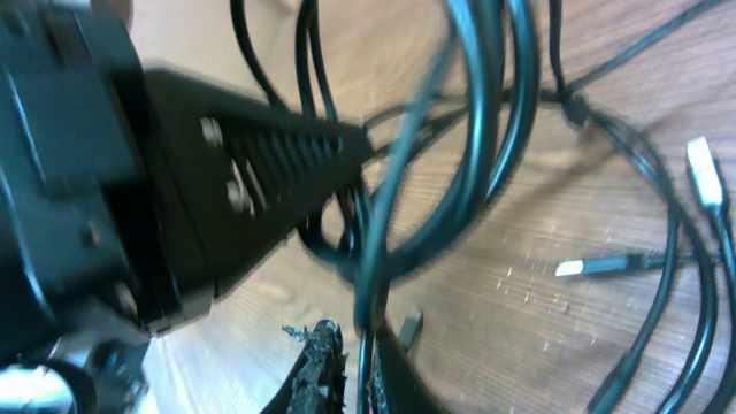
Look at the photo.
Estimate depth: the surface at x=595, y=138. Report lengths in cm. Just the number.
22.7
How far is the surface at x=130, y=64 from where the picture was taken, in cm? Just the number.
8.2
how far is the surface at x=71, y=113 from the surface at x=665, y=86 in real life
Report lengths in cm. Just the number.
26.7
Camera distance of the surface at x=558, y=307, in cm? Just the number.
20.8
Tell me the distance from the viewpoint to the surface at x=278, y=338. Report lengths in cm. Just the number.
40.7
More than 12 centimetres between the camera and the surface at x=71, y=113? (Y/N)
N
